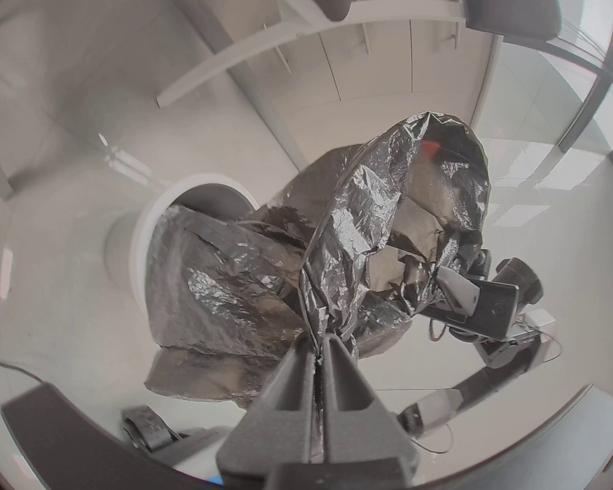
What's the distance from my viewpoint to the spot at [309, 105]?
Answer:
around 22.1 in
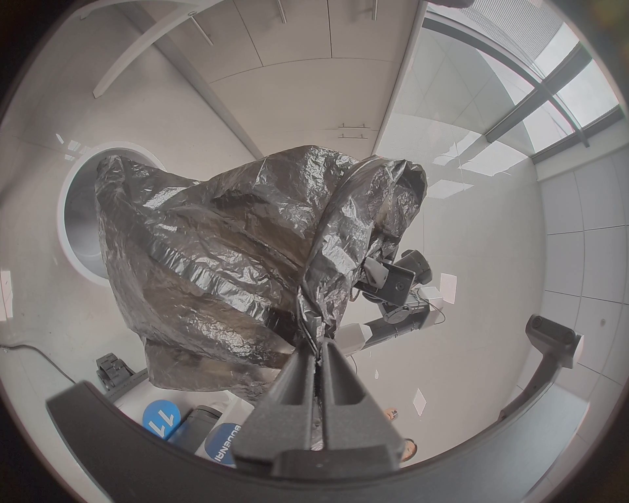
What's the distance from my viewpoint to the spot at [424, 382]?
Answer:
around 39.6 in
